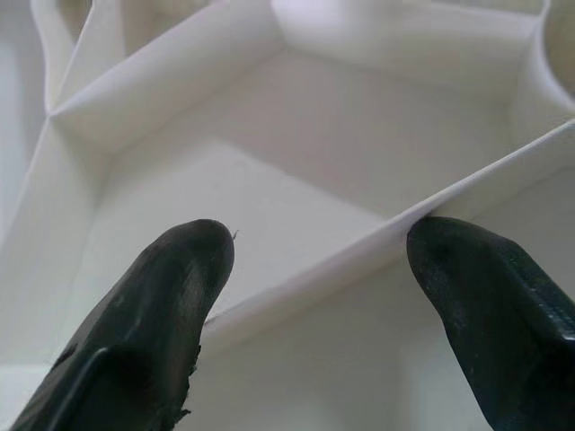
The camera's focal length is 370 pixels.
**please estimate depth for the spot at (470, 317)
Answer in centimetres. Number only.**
7.2

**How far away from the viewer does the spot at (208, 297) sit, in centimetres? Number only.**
8.5

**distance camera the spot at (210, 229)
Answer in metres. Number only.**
0.091

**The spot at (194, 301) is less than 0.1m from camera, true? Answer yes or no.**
Yes

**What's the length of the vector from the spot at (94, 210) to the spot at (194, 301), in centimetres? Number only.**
15.0

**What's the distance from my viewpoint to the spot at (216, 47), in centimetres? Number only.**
19.2

